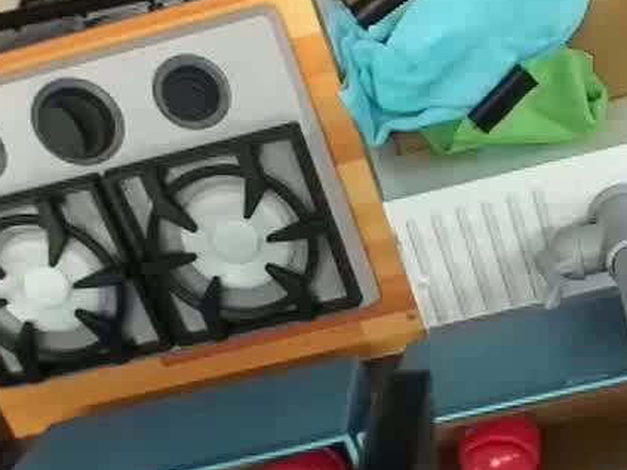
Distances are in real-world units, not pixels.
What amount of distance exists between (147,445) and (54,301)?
0.409 ft

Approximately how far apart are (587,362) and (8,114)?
423 millimetres

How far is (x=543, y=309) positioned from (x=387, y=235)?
12.3cm

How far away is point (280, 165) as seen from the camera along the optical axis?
30.38 inches

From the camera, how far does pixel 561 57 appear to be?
753mm

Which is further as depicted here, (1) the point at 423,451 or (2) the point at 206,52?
(2) the point at 206,52

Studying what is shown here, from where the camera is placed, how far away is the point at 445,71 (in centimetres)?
76.3

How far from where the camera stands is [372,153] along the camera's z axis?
803 mm

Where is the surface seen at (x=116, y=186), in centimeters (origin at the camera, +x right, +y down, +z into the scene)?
(-13.1, -3.3, 80.0)

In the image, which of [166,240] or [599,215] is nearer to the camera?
[599,215]

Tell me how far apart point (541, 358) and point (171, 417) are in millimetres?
287

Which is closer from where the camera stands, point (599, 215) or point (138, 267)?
point (599, 215)

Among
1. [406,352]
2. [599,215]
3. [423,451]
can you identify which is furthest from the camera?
[406,352]

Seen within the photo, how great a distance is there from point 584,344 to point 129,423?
0.35 meters

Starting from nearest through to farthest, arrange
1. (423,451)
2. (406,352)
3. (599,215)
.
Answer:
1. (423,451)
2. (599,215)
3. (406,352)

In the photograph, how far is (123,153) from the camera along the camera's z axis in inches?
31.28

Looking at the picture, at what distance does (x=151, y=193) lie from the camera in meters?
0.80

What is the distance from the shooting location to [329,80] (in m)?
0.76

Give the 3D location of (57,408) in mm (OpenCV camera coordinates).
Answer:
(-195, 137, 907)

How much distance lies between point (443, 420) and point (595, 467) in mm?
116

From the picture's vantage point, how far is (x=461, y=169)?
77.2cm

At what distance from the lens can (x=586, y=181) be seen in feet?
2.40

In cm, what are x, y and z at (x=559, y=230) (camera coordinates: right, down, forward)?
(17.1, -0.4, 74.9)
